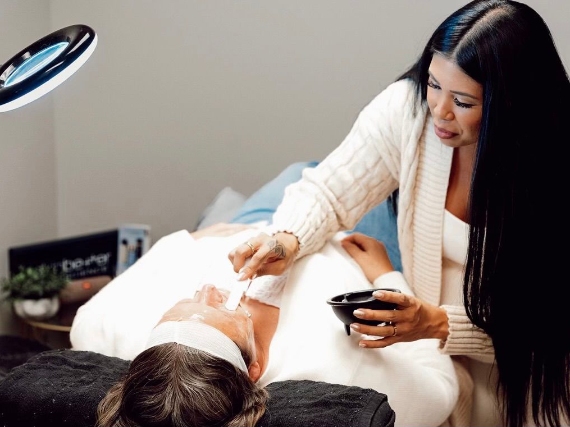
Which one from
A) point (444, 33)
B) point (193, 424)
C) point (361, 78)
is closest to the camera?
point (193, 424)

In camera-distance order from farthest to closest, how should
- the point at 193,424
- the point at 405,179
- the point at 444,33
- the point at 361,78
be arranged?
1. the point at 361,78
2. the point at 405,179
3. the point at 444,33
4. the point at 193,424

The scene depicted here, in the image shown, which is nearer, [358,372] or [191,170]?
[358,372]

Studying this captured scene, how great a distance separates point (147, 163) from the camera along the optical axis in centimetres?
284

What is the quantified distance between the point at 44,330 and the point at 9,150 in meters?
0.75

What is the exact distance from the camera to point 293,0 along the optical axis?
2.58 m

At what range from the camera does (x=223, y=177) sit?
9.24 ft

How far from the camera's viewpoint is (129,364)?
1.38 meters

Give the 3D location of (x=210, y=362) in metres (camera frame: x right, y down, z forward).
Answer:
(-0.13, 0.27, 1.19)

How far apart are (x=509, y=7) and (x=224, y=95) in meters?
1.57

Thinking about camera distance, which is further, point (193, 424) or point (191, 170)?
point (191, 170)

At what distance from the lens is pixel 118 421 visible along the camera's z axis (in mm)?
1140

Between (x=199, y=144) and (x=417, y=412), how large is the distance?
1.67m

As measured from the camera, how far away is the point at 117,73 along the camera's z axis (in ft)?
9.05

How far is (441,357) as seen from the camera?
62.5 inches

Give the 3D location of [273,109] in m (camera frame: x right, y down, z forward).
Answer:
(-0.05, -0.43, 2.70)

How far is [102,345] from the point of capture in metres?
1.59

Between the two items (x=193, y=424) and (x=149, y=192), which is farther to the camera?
(x=149, y=192)

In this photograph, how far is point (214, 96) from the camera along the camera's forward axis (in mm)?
2739

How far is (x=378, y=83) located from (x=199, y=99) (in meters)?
0.74

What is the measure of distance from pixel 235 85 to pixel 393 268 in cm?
120

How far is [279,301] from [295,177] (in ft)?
2.60

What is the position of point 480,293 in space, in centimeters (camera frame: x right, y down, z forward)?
(43, 18, 145)
